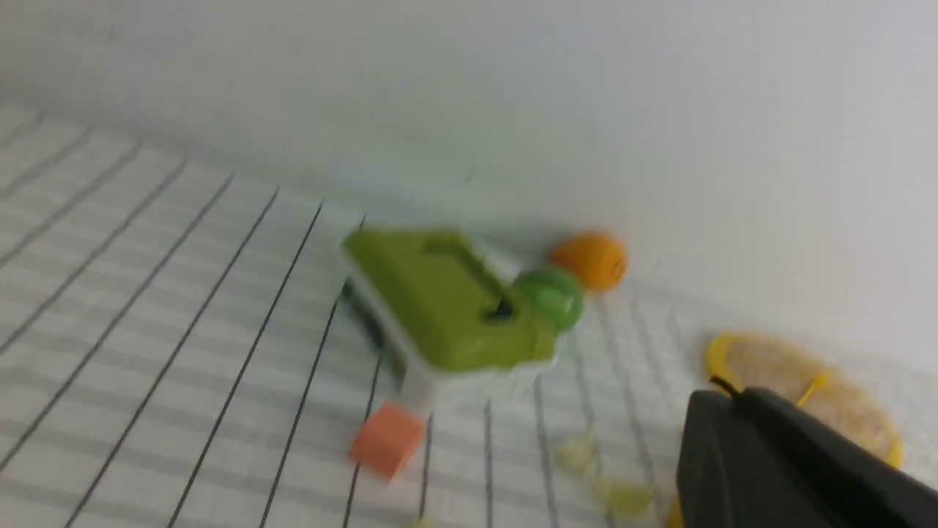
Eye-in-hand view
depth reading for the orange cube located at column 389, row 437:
39.9 centimetres.
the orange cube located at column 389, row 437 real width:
3.4 centimetres.
